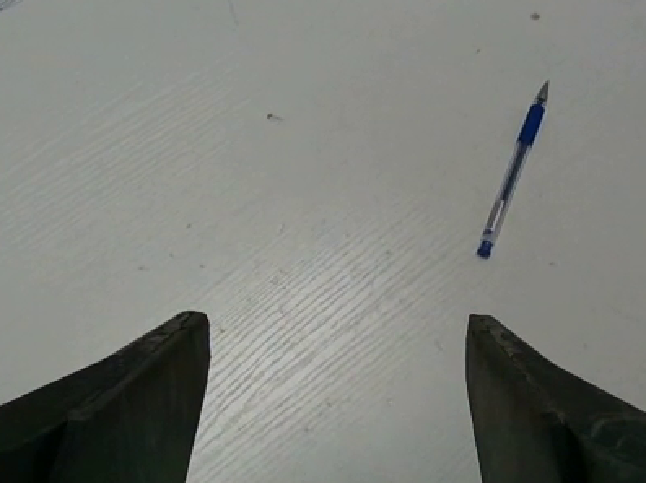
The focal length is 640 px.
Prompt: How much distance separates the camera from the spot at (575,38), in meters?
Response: 0.45 meters.

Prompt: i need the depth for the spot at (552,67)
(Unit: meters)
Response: 0.44 meters.

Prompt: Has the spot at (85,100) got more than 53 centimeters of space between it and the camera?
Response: No.

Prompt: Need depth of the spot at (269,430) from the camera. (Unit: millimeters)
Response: 352 millimeters.

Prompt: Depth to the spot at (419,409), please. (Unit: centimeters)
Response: 36 centimeters.

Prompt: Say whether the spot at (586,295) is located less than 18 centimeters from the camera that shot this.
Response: No.

